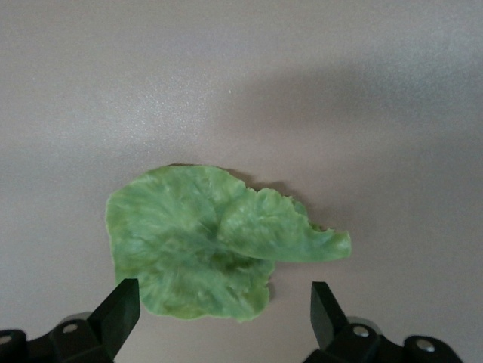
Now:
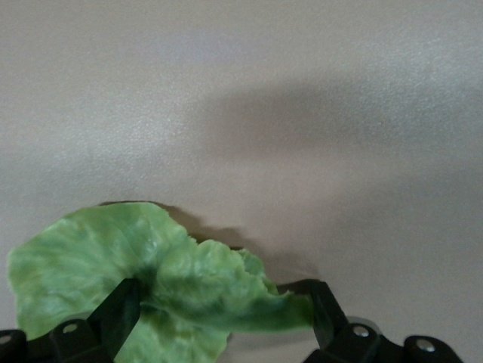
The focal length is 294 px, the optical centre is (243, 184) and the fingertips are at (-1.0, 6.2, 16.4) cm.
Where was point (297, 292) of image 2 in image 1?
[337, 229]
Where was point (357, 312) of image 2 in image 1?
[384, 247]
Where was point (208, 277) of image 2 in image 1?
[266, 219]
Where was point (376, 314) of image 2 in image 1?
[399, 249]
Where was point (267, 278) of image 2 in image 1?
[310, 220]
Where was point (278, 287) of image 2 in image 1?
[320, 226]
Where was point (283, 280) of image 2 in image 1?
[323, 220]
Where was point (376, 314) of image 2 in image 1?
[400, 249]
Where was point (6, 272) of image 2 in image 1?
[104, 216]
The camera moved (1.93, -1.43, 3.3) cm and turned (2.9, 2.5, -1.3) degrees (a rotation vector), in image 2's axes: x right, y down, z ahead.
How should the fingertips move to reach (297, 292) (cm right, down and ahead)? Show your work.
In image 1: (337, 229)
Lens distortion: small
With the camera's turn undone = (337, 229) rotated by (-2.9, -2.5, 1.3) degrees = (323, 246)
Parallax in y = 246 - 292 = -46 px
Pixels from centre = 246 - 184 = 62 px
Depth = (focal length * move down - pixels from centre * move ahead) / parallax = (294 * (-1.43) - 62 * 3.3) / (-46) = (-420.42 - 204.6) / (-46) = -625.02 / (-46) = 13.6 cm
Right of the camera = (x - centre x) * depth / focal length = (297 - 243) * 13.6 / 294 = 2.5 cm
Down from the camera = (y - centre y) * depth / focal length = (292 - 184) * 13.6 / 294 = 5.0 cm
Offset = (right, down, depth) - fingertips = (2.5, 5.0, 13.6) - (-1.0, 6.2, 16.4) = (3.5, -1.2, -2.8) cm
If I closed now, would that point be between the fingertips? maybe
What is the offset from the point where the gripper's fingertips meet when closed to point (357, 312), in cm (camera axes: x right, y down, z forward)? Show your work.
In image 1: (384, 247)
Lens distortion: small
With the camera's turn undone = (384, 247) rotated by (-2.9, -2.5, 1.3) degrees = (369, 264)
Parallax in y = 264 - 312 = -48 px
Pixels from centre = 264 - 184 = 80 px
Depth = (focal length * move down - pixels from centre * move ahead) / parallax = (294 * (-1.43) - 80 * 3.3) / (-48) = (-420.42 - 264) / (-48) = -684.42 / (-48) = 14.3 cm
Right of the camera = (x - centre x) * depth / focal length = (357 - 243) * 14.3 / 294 = 5.5 cm
Down from the camera = (y - centre y) * depth / focal length = (312 - 184) * 14.3 / 294 = 6.2 cm
Offset = (right, down, depth) - fingertips = (5.5, 6.2, 14.3) - (-1.0, 6.2, 16.4) = (6.5, 0.0, -2.1) cm
If I closed now, would that point be between the fingertips? no
